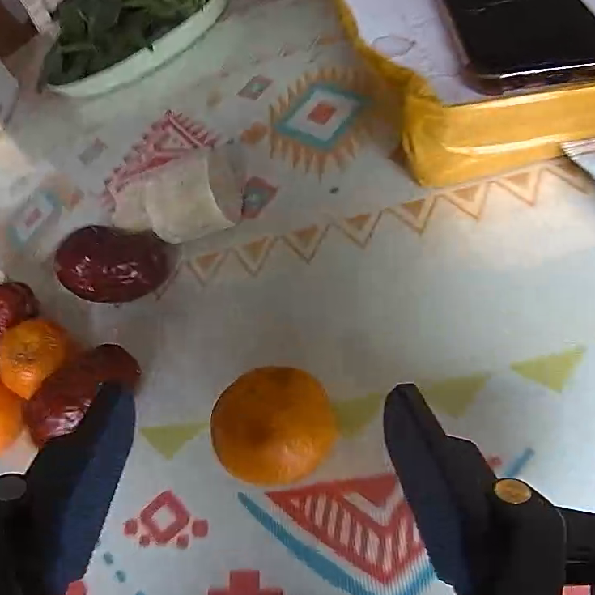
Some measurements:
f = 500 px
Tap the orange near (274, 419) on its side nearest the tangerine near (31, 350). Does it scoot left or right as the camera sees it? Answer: right
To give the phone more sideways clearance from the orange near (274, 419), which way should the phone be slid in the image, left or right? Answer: right
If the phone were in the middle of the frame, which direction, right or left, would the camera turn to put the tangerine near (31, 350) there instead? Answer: left
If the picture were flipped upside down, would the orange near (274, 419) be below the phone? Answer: no
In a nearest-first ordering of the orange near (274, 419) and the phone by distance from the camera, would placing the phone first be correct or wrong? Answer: wrong
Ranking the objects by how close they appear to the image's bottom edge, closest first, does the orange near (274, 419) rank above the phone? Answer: yes
